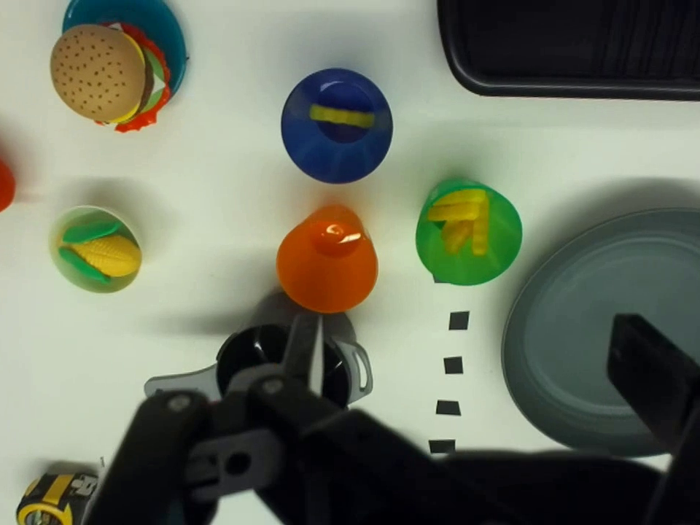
What distance is the orange cup @ (327,273) from the camera at?
(A) 45.8cm (B) 24.3cm (C) 86.4cm
(A)
What distance separates the green cup @ (467,267) from the camera?
(A) 19.4cm (B) 9.2cm (C) 40.9cm (D) 4.4cm
(C)
Could you estimate how far the blue cup @ (337,160) is from the camera?
(A) 91.6cm (B) 42.5cm (C) 425.0cm (D) 197.3cm
(B)
Which lies at a shorter distance from the camera: the spot at pixel (351,323) or the spot at pixel (376,144)?
(A) the spot at pixel (351,323) (B) the spot at pixel (376,144)
(B)
What's the distance to the spot at pixel (610,69) from the camera position?
(A) 40.5cm (B) 11.8cm (C) 21.9cm
(A)
Tell me the distance from the camera to the spot at pixel (252,31).
(A) 19.7cm (B) 9.3cm (C) 88.3cm (D) 41.7cm
(D)
In this picture, how far from the camera is the spot at pixel (36,59)?
(A) 43.9cm (B) 86.1cm (C) 61.4cm (D) 120.7cm
(A)
For this image, determine the depth of the spot at pixel (524,179).
(A) 388.5cm (B) 91.7cm (C) 44.6cm (D) 188.8cm
(C)
